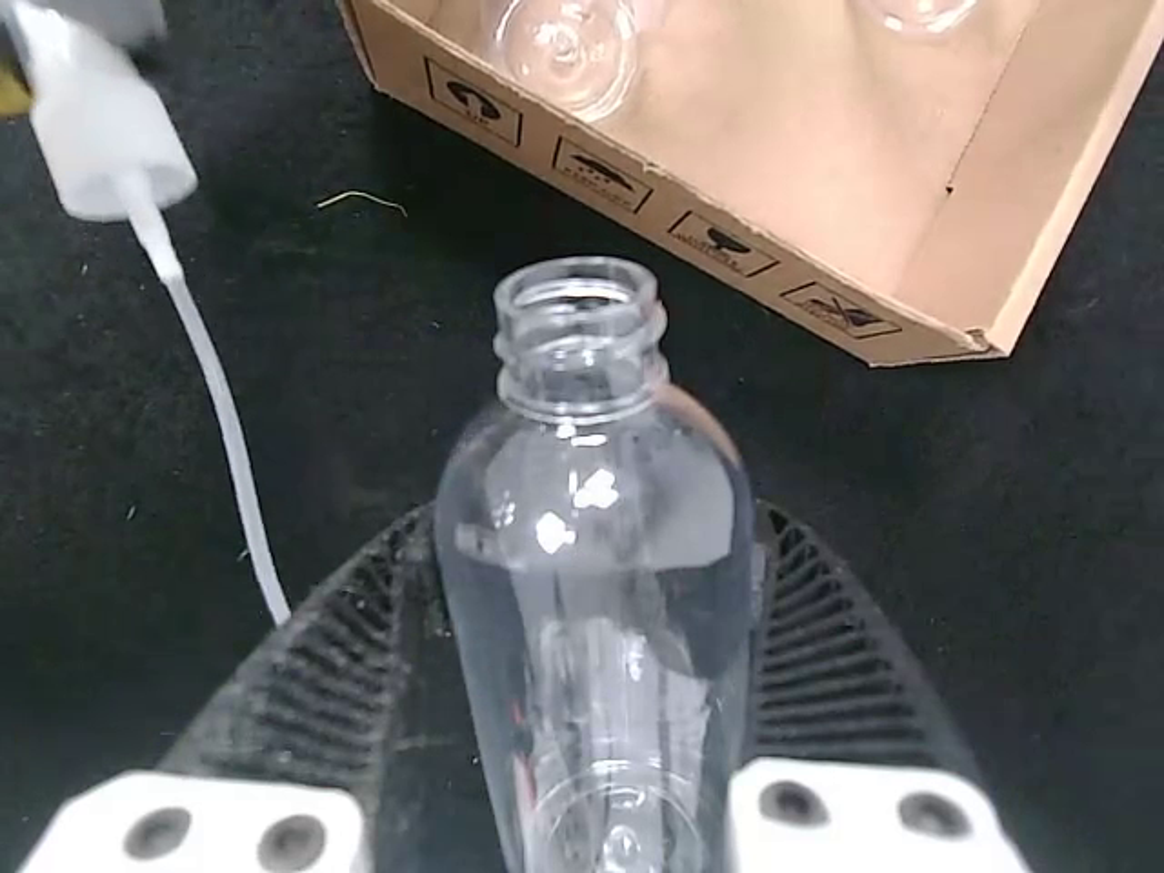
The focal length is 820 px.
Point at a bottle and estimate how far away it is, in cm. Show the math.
Location: (595, 501)
Opposite edges: (441, 565), (750, 565)
Apparent size = 750 - 441 = 309 px
Real size ≈ 4.4 cm
Distance = focal length * real size / apparent size = 820 * 4.4 / 309 = 11.7 cm
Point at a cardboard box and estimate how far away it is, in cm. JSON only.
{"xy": [886, 186], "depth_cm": 22.5}
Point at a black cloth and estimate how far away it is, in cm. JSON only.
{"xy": [988, 495], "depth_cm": 22.8}
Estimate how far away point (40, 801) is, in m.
0.21
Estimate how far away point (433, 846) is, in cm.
21.4
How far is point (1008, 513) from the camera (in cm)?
22.8
